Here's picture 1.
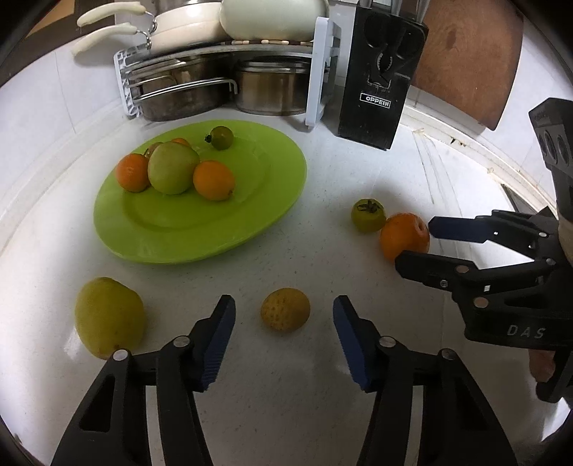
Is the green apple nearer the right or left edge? Left
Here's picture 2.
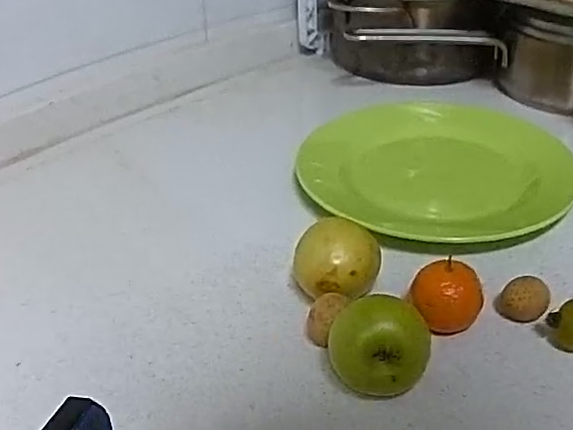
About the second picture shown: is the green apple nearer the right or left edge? Right
